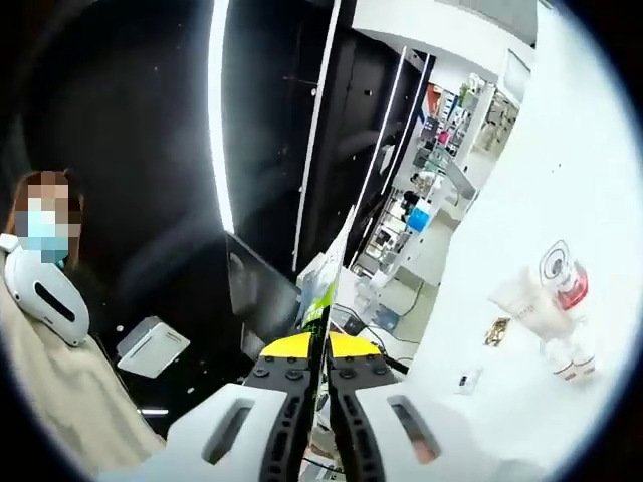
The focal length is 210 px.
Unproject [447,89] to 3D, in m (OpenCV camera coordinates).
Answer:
(3.231, -3.810, 3.583)

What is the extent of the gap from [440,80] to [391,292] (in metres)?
5.314

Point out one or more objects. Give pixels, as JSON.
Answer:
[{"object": "small clear sachet", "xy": [464, 382]}, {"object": "flat sachet", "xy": [324, 276]}]

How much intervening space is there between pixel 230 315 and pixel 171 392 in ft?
7.497

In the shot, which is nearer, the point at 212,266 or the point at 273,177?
the point at 212,266

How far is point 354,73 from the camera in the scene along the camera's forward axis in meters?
2.532

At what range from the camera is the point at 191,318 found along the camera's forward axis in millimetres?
2616

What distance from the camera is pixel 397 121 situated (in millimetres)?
4435

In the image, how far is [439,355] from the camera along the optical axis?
1.497ft

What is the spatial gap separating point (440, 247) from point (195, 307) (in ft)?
11.504

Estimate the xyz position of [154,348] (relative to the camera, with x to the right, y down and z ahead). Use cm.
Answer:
(-207.2, 136.2, 177.5)

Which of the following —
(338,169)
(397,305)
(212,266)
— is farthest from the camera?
(338,169)

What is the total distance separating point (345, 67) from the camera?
2309 mm

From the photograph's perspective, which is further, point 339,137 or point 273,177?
point 339,137

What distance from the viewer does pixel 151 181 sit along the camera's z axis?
4.766 feet

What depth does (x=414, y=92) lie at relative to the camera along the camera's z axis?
4109mm

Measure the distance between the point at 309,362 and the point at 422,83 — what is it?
6272mm

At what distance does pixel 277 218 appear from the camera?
3395 millimetres
